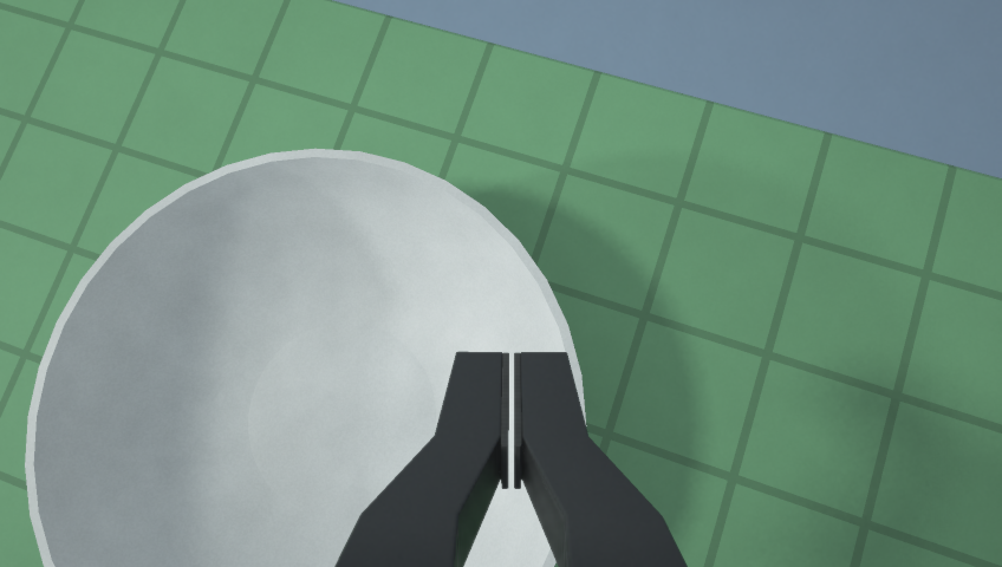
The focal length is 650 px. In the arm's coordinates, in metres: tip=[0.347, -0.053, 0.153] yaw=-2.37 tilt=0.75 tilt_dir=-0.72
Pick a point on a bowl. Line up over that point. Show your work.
Bowl: pixel (275, 366)
Where the gripper would land, going straight down: (532, 385)
Gap right in the image ≈ -0.098 m
Gap up in the image ≈ 0.008 m
Image right, in the arm's axes = (cos(yaw), sin(yaw)) = (cos(-2.37), sin(-2.37)) = (-0.717, -0.697)
Image up, in the arm's axes = (-sin(yaw), cos(yaw)) = (0.697, -0.717)
Move = gap right × image right + gap up × image up = -0.098 × (-0.717, -0.697) + 0.008 × (0.697, -0.717) = (0.076, 0.063) m
Goal = tip + move = (0.347, -0.053) + (0.076, 0.063) = (0.423, 0.010) m
Length of the move = √(0.076² + 0.063²) = 0.099 m
Lined up already (within 0.02 m)? 0.099 ≥ 0.02, so no
